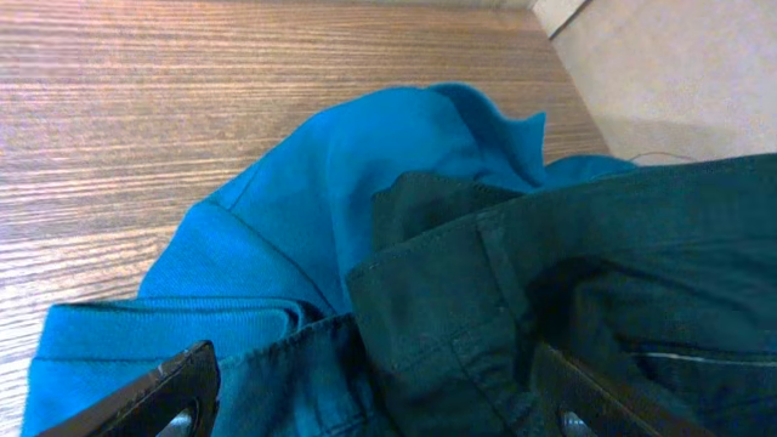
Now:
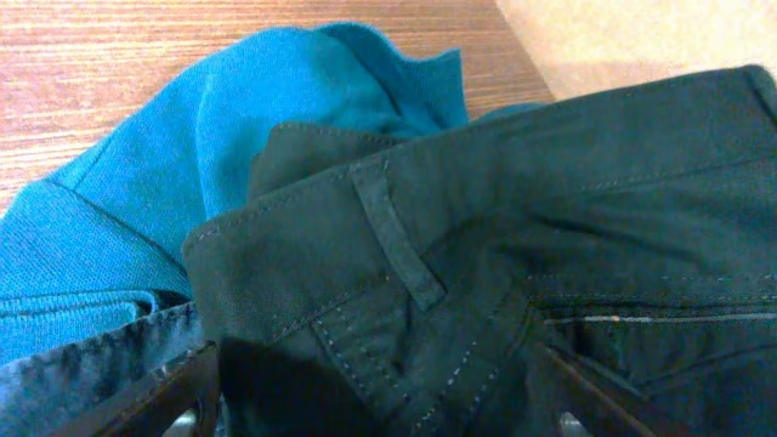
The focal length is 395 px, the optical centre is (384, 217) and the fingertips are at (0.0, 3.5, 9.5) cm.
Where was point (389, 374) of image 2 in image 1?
[513, 385]
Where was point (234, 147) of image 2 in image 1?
[358, 182]
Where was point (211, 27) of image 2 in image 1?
[325, 71]
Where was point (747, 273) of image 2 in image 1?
out of view
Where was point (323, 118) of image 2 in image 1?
[433, 163]
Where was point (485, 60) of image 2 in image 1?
[549, 109]
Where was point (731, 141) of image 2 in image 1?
out of view
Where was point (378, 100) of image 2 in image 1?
[472, 148]
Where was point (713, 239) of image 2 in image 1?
[761, 295]
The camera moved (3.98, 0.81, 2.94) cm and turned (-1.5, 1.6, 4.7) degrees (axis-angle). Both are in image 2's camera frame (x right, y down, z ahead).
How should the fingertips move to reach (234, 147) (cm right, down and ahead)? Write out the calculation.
Match in image 1: (358, 182)
Lens distortion: small
Corrected for the turn = (358, 182) rotated by (1.5, -1.6, -4.7) degrees = (344, 174)
Disparity in x = 344 - 234 = 110 px
Pixels from centre = 344 - 384 = -40 px
Depth = (focal length * move right - pixels from centre * move ahead) / disparity = (395 * 3.98 - (-40) * 2.94) / 110 = (1572.1 - (-117.6)) / 110 = 1689.7 / 110 = 15.4 cm
Right of the camera = (x - centre x) * depth / focal length = (234 - 384) * 15.4 / 395 = -5.8 cm
Down from the camera = (y - centre y) * depth / focal length = (147 - 217) * 15.4 / 395 = -2.7 cm
Offset = (right, down, depth) - fingertips = (-5.8, -2.7, 15.4) - (0.0, 3.5, 9.5) = (-5.8, -6.2, 5.9) cm
Would closing now pinch that exact spot? no
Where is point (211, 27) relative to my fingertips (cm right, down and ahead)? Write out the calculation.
Match in image 1: (325, 71)
Lens distortion: small
Corrected for the turn = (325, 71) rotated by (1.5, -1.6, -4.7) degrees = (301, 64)
Disparity in x = 301 - 211 = 90 px
Pixels from centre = 301 - 384 = -83 px
Depth = (focal length * move right - pixels from centre * move ahead) / disparity = (395 * 3.98 - (-83) * 2.94) / 90 = (1572.1 - (-244.02)) / 90 = 1816.12 / 90 = 20.2 cm
Right of the camera: about -8.9 cm
Down from the camera: about -9.8 cm
Offset = (right, down, depth) - fingertips = (-8.9, -9.8, 20.2) - (0.0, 3.5, 9.5) = (-8.9, -13.3, 10.7) cm
Would closing now pinch that exact spot? no
